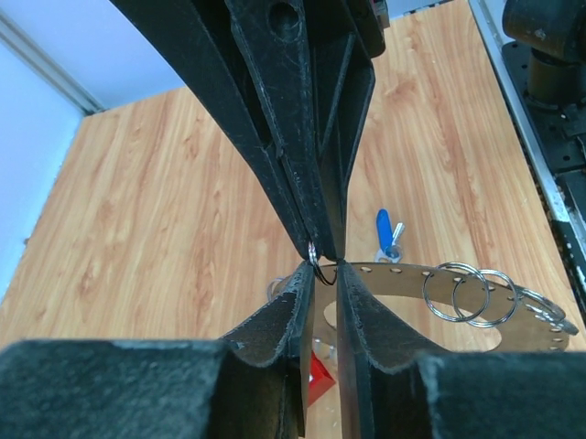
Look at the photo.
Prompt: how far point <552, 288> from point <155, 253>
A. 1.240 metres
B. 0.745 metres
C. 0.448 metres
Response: C

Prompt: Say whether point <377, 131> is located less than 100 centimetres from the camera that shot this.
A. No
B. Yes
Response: B

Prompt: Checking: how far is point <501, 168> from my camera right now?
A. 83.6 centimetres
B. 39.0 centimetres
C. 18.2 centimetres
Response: B

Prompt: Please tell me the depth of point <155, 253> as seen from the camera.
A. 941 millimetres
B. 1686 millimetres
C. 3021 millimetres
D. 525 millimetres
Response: D

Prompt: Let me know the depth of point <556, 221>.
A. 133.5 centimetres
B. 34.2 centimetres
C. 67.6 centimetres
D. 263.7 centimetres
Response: B

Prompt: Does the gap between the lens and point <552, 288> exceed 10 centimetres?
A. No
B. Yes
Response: B

